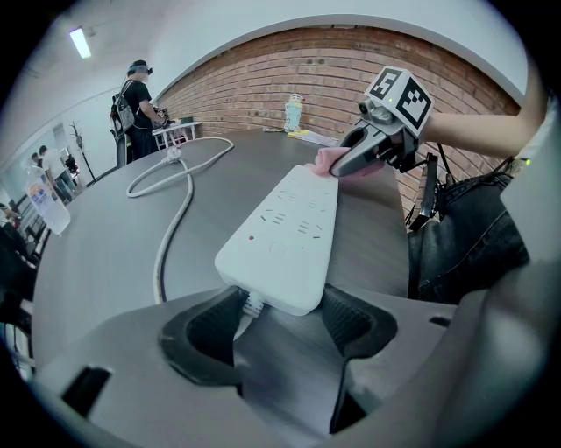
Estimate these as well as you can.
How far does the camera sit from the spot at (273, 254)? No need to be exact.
The camera is 10 cm from the spot at (273, 254).
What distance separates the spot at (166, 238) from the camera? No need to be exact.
About 12 cm.
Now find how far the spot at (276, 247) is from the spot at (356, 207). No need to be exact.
Roughly 17 cm in a straight line.
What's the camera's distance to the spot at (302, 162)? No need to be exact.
That's 34 cm.
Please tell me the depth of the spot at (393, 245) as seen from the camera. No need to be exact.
Depth: 15 cm.
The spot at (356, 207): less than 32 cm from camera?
Yes
